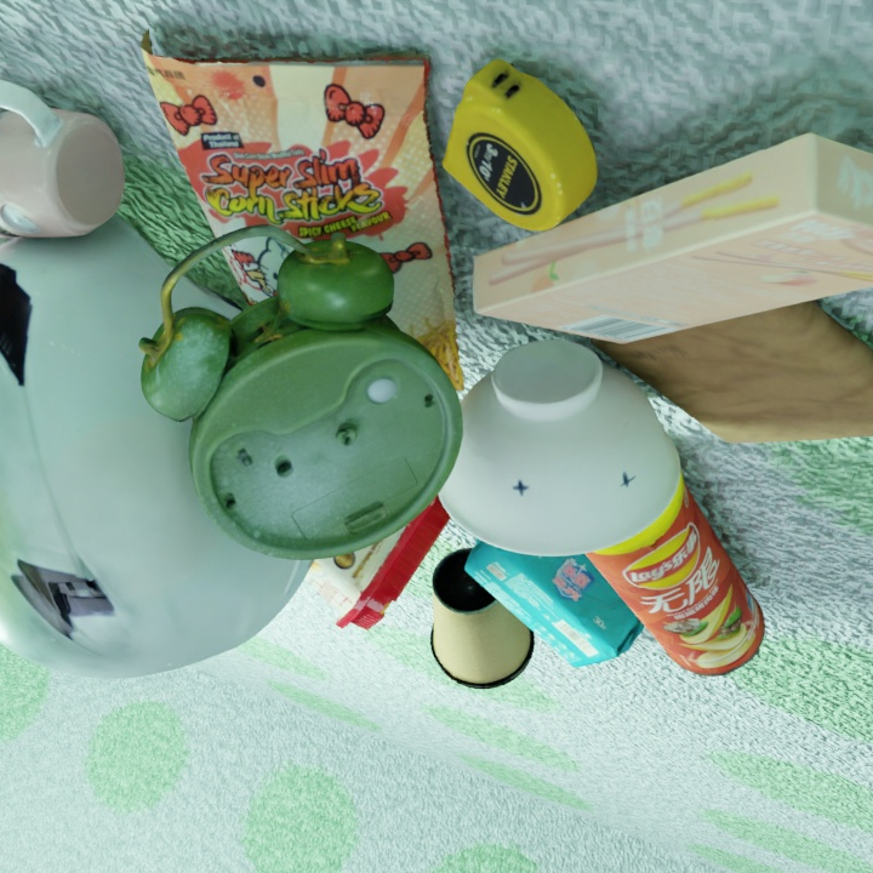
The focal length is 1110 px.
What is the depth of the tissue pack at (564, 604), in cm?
80.3
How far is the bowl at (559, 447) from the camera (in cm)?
53.5
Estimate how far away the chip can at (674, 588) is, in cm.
67.5
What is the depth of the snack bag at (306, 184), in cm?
50.4
